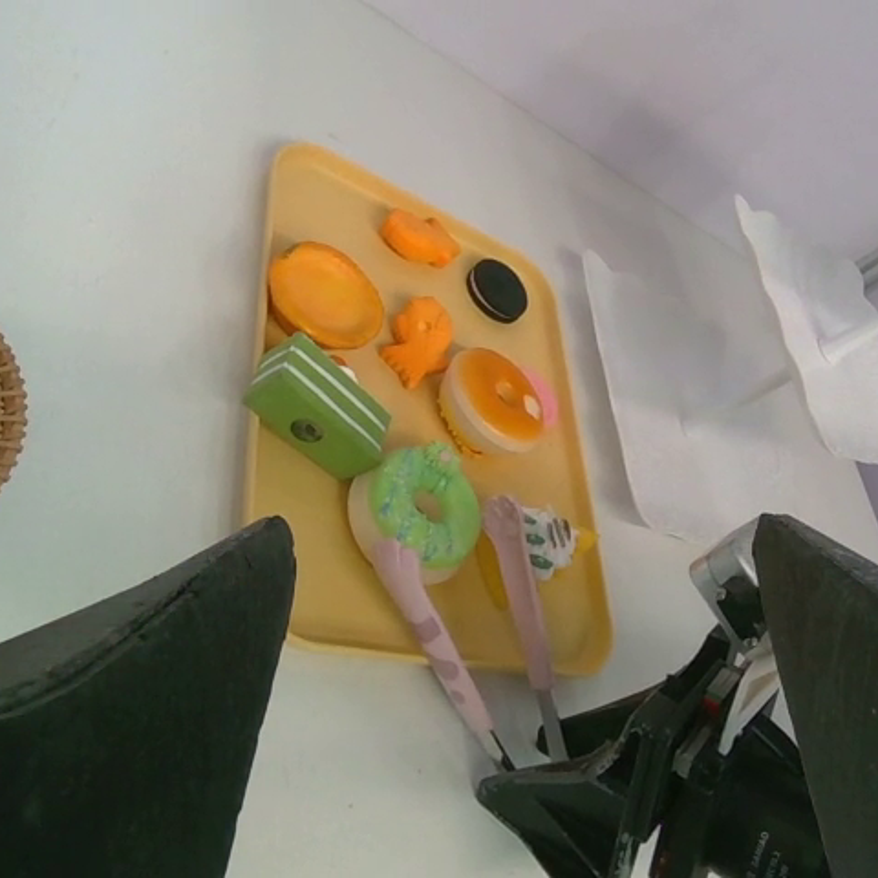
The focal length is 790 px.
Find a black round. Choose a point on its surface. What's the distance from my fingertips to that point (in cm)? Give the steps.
Where the fingertips would meet: at (524, 536), depth ≈ 14.9 cm
Black round: at (496, 288), depth ≈ 53.8 cm
Forward = object depth - fingertip depth = 53.8 - 14.9 = 38.9 cm
Right of the fingertips ≈ -2.3 cm
Down from the fingertips ≈ -12.3 cm
Total distance = √(forward² + right² + down²) = √(38.9² + (-2.3)² + (-12.3)²) = 40.9 cm
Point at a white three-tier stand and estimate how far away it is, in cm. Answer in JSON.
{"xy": [851, 366], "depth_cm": 58.1}
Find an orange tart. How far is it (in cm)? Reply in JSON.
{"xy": [324, 293], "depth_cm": 40.6}
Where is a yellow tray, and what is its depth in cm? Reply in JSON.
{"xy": [335, 577], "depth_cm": 36.0}
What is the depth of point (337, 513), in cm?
37.7
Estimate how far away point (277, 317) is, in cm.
39.6
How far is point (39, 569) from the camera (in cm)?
28.0
